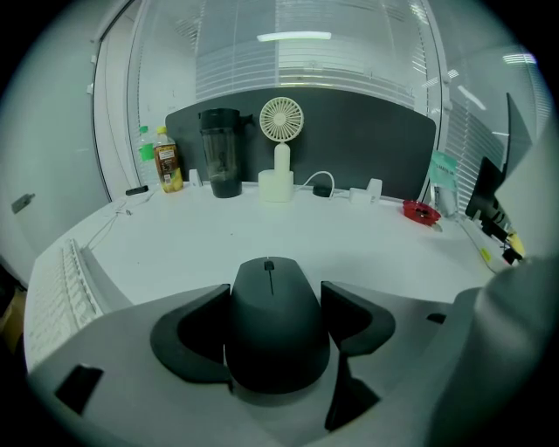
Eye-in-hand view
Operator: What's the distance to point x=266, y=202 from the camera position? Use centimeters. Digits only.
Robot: 27.4
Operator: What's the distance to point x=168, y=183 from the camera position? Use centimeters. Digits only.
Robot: 32.5
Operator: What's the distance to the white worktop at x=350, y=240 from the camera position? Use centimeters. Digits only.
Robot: 17.3
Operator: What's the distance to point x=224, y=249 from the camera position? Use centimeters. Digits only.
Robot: 15.8
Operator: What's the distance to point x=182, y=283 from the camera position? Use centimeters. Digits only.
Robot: 11.1
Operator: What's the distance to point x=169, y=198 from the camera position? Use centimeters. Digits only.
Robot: 30.7
